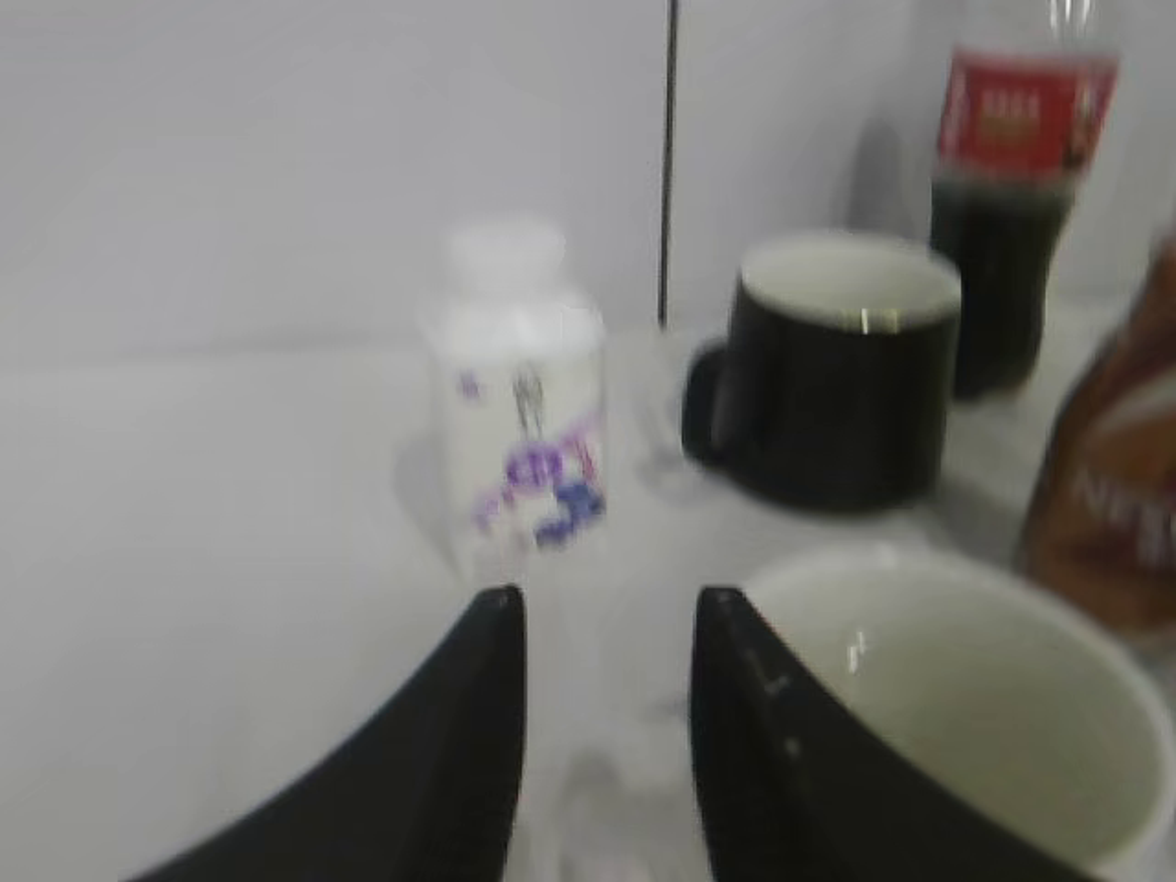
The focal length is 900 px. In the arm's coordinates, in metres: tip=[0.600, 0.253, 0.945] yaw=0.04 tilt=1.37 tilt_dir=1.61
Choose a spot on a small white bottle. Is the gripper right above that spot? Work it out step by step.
Small white bottle: at (515, 399)
Where the gripper would land: below the picture
Offset right in the picture ≈ -0.026 m
Offset up in the picture ≈ 0.154 m
Picture right, in the arm's axes = (cos(yaw), sin(yaw)) = (cos(0.04), sin(0.04)) = (0.999, 0.040)
Picture up, in the arm's axes = (-sin(yaw), cos(yaw)) = (-0.040, 0.999)
Move = offset right × picture right + offset up × picture up = -0.026 × (0.999, 0.040) + 0.154 × (-0.040, 0.999) = (-0.032, 0.153) m
Goal = tip + move = (0.600, 0.253) + (-0.032, 0.153) = (0.568, 0.406) m
Length of the move = √((-0.032)² + 0.153²) = 0.156 m
Lined up (within 0.02 m)? 0.156 ≥ 0.02, so no
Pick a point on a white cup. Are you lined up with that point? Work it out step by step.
White cup: at (939, 708)
Where the gripper would land: below the picture
Offset right in the picture ≈ 0.075 m
Offset up in the picture ≈ 0.053 m
Picture right, in the arm's axes = (cos(yaw), sin(yaw)) = (cos(0.04), sin(0.04)) = (0.999, 0.040)
Picture up, in the arm's axes = (-sin(yaw), cos(yaw)) = (-0.040, 0.999)
Move = offset right × picture right + offset up × picture up = 0.075 × (0.999, 0.040) + 0.053 × (-0.040, 0.999) = (0.073, 0.056) m
Goal = tip + move = (0.600, 0.253) + (0.073, 0.056) = (0.673, 0.309) m
Length of the move = √(0.073² + 0.056²) = 0.092 m
Lined up (within 0.02 m)? 0.092 ≥ 0.02, so no
